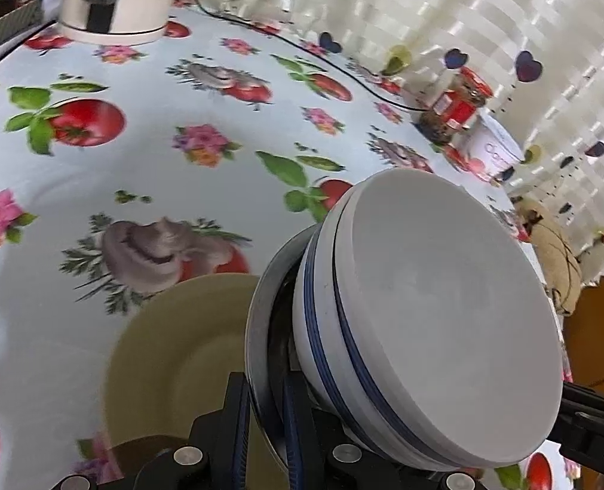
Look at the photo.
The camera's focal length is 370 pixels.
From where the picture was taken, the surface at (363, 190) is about 128 mm away.
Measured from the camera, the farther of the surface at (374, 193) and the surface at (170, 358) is the surface at (170, 358).
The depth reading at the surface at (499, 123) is 653 mm.
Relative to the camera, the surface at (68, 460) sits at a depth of 128 mm.
